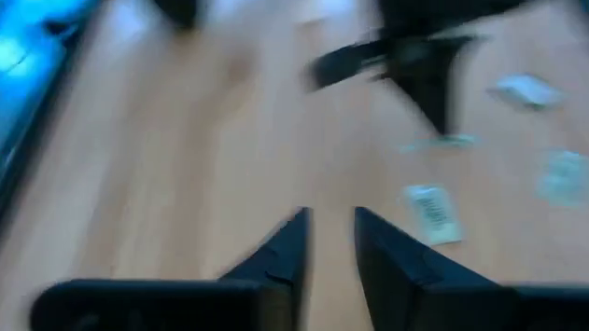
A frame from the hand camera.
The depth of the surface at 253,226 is 30.8 cm.
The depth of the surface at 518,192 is 28.8 cm.
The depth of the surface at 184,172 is 34.9 cm.
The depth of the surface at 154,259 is 30.5 cm.
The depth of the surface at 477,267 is 26.2 cm.
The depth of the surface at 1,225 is 33.9 cm.
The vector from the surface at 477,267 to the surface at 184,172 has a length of 31.2 cm.
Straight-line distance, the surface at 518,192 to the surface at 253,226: 26.2 cm.
